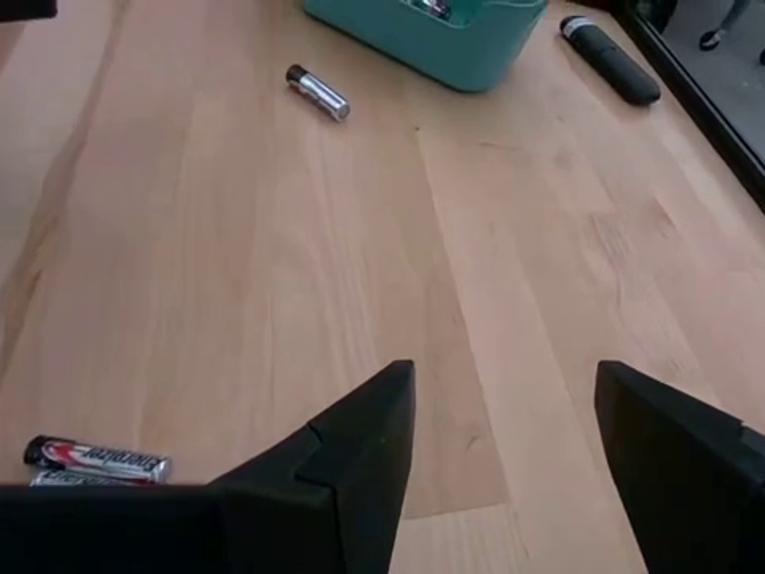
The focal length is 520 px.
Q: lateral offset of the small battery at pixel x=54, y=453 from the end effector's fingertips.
Left by 14.6 cm.

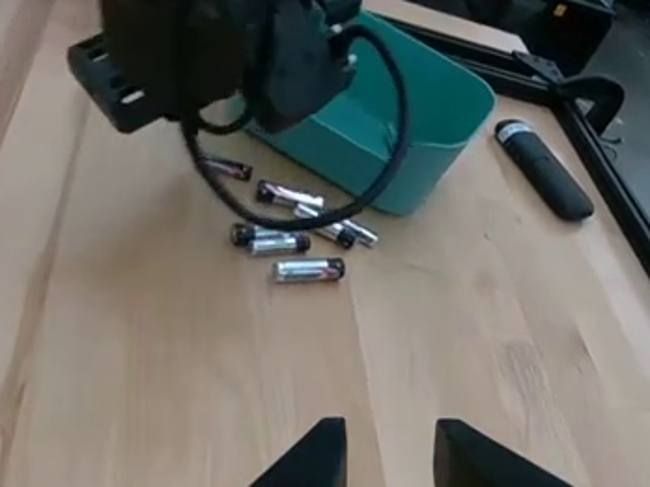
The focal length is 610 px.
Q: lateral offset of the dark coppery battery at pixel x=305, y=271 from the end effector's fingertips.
Left by 3.1 cm.

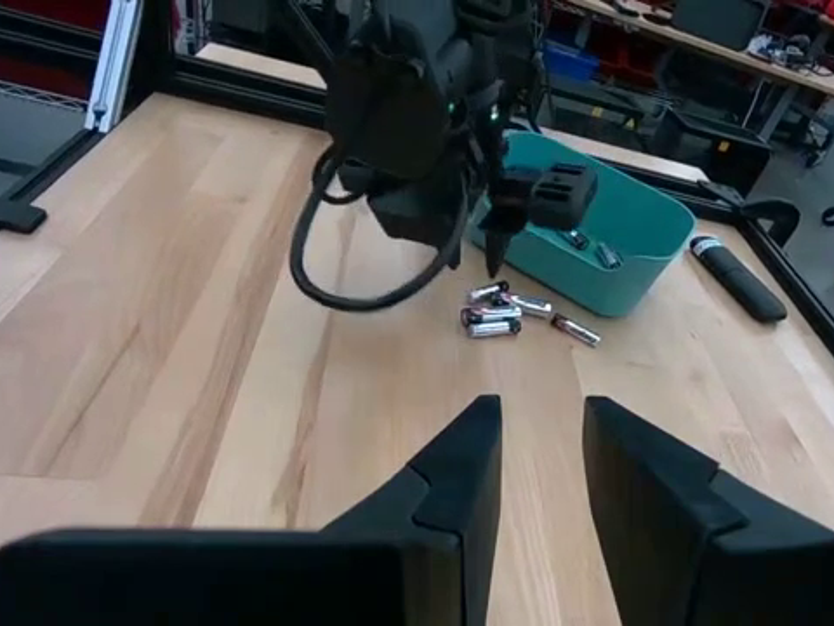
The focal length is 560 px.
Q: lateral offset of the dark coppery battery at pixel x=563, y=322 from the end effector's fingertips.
Right by 4.9 cm.

